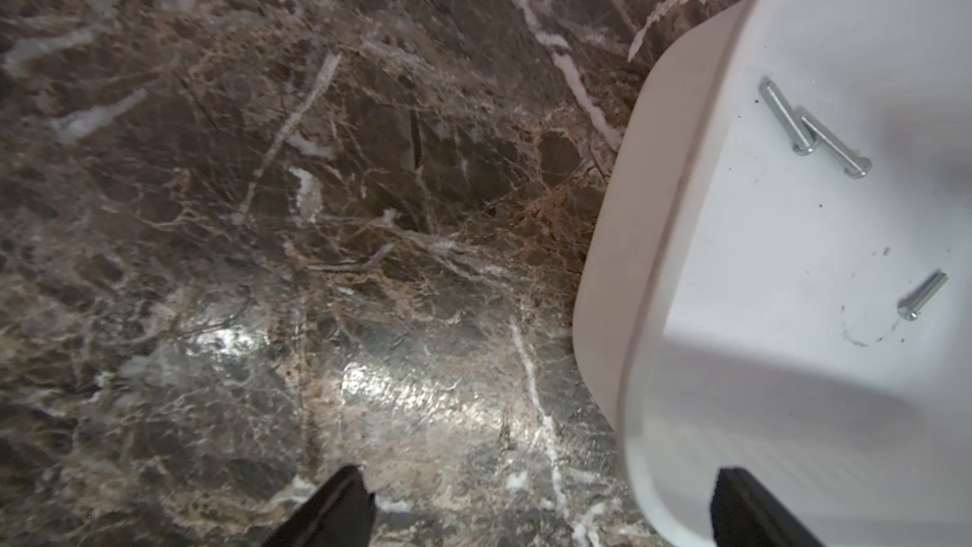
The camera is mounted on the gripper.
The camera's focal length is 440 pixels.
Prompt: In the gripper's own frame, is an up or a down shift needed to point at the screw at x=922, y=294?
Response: Down

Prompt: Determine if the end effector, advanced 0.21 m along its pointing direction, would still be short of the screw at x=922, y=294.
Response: No

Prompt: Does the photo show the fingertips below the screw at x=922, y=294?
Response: Yes

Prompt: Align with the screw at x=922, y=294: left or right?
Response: right

